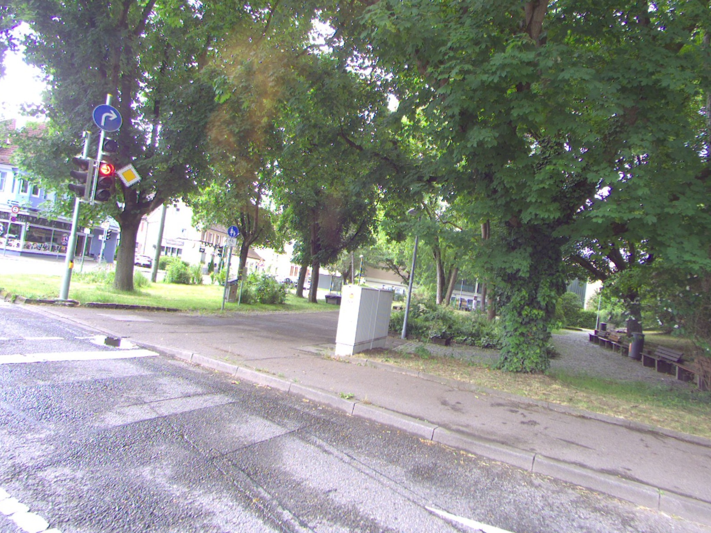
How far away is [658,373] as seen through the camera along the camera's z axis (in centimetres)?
1329

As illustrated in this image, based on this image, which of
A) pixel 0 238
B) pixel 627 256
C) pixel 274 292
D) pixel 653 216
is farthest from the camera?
pixel 0 238

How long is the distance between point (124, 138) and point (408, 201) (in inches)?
387

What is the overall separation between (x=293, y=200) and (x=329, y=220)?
3802 mm

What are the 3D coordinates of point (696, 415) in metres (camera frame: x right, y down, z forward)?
(5.35, 2.25, 6.52)

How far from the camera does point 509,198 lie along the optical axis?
6.78 m

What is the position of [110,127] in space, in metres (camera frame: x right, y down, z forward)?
(-5.80, -3.18, 10.88)

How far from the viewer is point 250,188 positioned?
13.2m

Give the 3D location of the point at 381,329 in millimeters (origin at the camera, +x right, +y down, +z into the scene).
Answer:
(607, 1373, 9877)

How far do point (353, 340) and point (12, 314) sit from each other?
6.70 meters

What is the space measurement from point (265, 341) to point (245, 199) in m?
4.74

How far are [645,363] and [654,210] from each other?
12.4 metres

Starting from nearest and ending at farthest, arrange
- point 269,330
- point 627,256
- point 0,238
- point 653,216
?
1. point 653,216
2. point 269,330
3. point 627,256
4. point 0,238

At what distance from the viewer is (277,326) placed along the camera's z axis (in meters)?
13.3

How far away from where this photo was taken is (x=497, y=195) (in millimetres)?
7462

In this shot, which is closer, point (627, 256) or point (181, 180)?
point (181, 180)

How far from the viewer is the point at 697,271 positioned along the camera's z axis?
18.4ft

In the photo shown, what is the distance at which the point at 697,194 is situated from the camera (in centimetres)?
637

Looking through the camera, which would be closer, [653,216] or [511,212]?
[653,216]

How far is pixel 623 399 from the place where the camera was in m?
7.43

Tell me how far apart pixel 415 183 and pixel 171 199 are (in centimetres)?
1198

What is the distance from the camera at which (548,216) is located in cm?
619

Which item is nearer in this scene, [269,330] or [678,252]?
[678,252]
